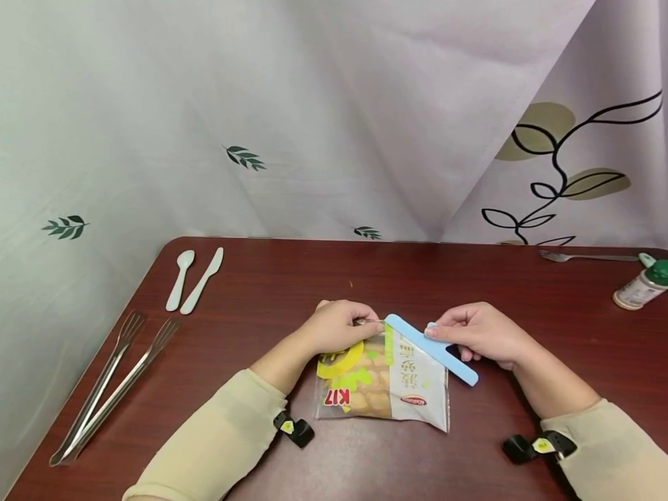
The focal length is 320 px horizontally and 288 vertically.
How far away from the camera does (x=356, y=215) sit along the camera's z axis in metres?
0.597

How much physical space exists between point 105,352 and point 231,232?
1.052 ft

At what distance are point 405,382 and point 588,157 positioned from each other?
16.69 inches

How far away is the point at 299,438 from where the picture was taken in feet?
1.312

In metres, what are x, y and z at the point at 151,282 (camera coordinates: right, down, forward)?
(-0.358, 0.069, 0.614)

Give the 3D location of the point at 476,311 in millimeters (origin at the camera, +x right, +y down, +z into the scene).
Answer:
(203, 96, 464)

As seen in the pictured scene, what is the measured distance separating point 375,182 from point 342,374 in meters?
0.333

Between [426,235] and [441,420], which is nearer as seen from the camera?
[441,420]

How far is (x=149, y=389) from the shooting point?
18.80 inches

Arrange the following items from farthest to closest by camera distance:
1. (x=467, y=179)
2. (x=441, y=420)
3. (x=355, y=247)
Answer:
(x=355, y=247)
(x=441, y=420)
(x=467, y=179)

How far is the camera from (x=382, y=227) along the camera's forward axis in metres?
0.627

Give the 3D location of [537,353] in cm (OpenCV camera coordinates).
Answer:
(25.1, 14.1, 40.6)

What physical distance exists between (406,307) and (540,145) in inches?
12.80

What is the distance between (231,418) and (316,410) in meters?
0.124

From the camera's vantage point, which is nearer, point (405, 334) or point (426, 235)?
point (405, 334)

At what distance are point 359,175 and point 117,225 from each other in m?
0.436

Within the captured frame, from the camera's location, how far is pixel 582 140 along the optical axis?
43.4cm

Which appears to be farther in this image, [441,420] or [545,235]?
[545,235]

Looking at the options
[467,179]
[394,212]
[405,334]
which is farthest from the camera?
[394,212]

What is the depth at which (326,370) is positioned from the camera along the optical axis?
47.1cm

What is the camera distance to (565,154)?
458 mm

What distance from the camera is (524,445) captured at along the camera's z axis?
0.383 metres

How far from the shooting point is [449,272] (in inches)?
23.48
